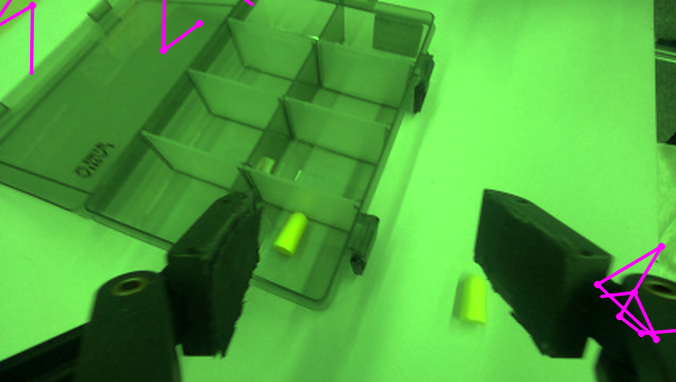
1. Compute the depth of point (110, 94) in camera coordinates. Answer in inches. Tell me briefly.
10.0 inches from the camera.
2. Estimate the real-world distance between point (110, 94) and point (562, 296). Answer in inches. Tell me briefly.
About 11.7 inches.
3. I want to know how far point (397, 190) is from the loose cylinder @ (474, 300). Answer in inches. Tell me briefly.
Approximately 3.0 inches.
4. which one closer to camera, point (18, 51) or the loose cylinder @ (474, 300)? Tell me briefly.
The loose cylinder @ (474, 300) is closer to the camera.
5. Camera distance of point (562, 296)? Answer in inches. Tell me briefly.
Roughly 2.7 inches.
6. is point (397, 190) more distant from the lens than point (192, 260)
Yes
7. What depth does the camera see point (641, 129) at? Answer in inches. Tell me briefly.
About 9.2 inches from the camera.
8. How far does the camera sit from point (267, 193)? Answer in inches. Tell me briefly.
Roughly 7.7 inches.
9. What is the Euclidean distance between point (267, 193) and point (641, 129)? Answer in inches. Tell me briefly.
Estimated: 9.9 inches.
